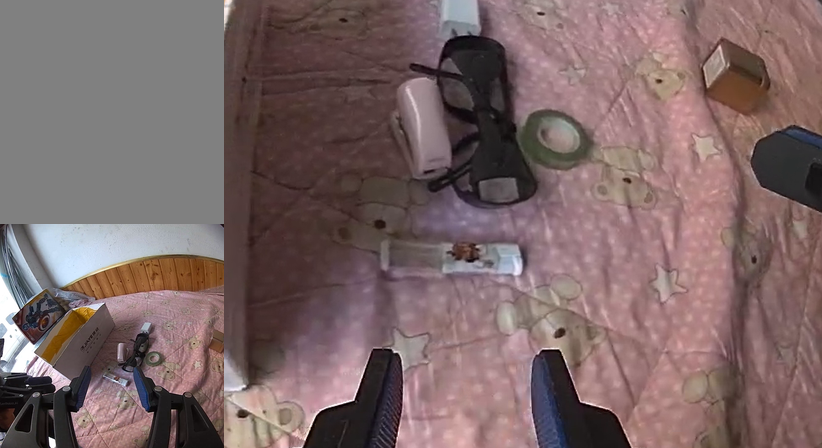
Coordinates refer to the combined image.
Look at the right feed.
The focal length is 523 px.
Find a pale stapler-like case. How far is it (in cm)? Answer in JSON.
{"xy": [422, 127], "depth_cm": 30.5}
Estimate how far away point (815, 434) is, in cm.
28.9
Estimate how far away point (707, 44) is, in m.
0.489
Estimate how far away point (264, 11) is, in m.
0.288
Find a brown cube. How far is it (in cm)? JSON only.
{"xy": [736, 74], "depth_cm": 41.1}
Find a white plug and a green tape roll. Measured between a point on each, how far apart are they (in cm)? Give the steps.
White plug: pixel (460, 13), depth ~ 38.6 cm
Green tape roll: pixel (555, 137), depth ~ 36.0 cm
Offset in the image plane ~ 12.5 cm
Depth offset = 38.6 - 36.0 = 2.6 cm
Total distance = sqrt(offset in the image plane**2 + depth offset**2) = sqrt(12.5**2 + 2.6**2) = 12.8 cm
